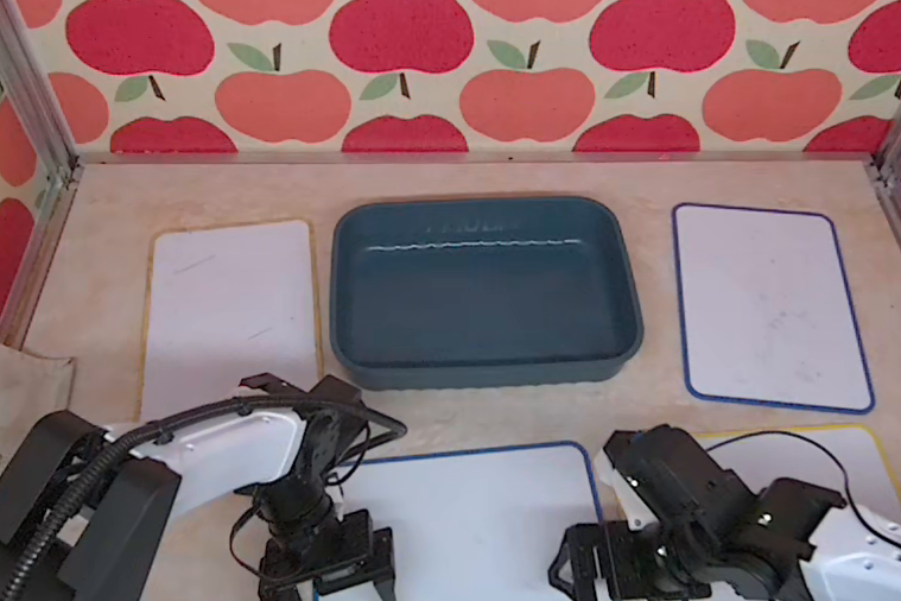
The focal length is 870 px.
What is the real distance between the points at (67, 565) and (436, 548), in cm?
49.2
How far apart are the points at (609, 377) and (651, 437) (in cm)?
30.3
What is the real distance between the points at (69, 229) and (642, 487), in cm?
83.1
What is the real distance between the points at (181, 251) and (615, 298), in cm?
55.8
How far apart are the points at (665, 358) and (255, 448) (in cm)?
58.0
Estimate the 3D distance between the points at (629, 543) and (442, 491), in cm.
22.5
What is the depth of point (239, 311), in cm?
106.6
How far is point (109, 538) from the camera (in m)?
0.471
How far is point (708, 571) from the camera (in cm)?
68.4
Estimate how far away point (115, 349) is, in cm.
103.8
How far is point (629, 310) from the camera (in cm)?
98.7
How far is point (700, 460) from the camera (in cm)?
67.3
